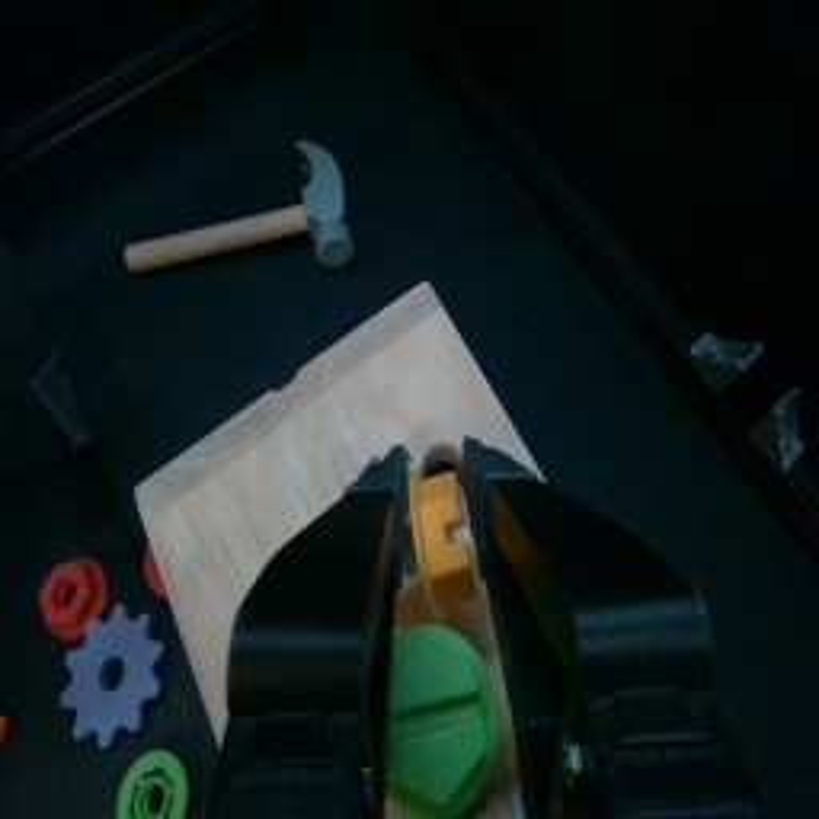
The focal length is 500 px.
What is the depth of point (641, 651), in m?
0.071
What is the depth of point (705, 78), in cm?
25.8
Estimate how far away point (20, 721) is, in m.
0.259
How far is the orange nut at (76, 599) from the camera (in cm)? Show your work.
Physical span ≈ 3.3 cm
Edges: (48, 575), (97, 616)
Apparent span = √((97 - 48)² + (616 - 575)²) = 64 px
Distance = focal length · physical span / apparent span = 500 · 3.3 / 64 = 25.8 cm
